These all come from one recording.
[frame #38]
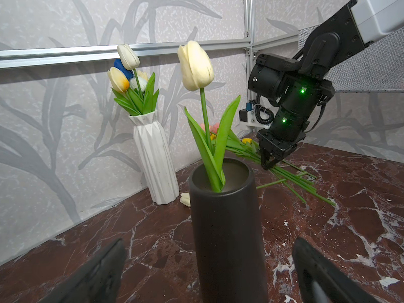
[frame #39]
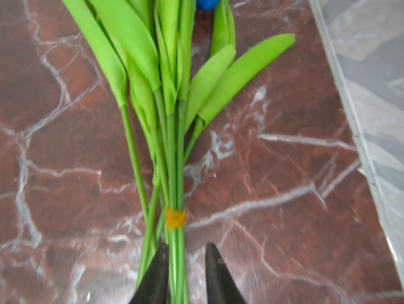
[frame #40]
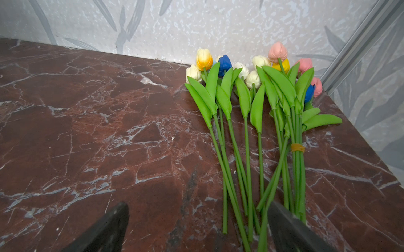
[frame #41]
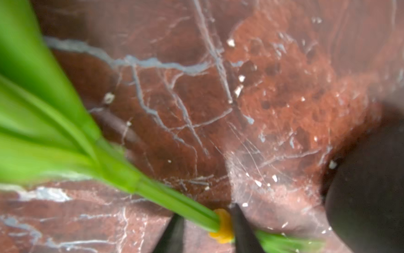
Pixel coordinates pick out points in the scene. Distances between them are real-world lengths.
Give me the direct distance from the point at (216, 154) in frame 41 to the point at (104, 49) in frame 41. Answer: Just about 7.1 cm.
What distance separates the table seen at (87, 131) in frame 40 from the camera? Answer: Its depth is about 21.9 cm.
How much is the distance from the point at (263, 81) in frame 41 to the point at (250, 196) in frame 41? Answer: About 7.0 cm, straight-line.
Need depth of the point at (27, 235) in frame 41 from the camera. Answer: About 9.1 cm from the camera.
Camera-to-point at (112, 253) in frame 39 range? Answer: Estimated at 12.9 cm.
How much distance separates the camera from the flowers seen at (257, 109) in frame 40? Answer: 25.9 cm.
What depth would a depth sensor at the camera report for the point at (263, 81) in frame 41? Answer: Roughly 7.8 cm.
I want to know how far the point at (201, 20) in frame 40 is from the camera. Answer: Depth: 35.7 cm.
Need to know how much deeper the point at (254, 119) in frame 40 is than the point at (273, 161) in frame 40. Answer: Roughly 4.2 cm.
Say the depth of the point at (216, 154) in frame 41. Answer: The camera is 8.9 cm from the point at (216, 154) in frame 41.
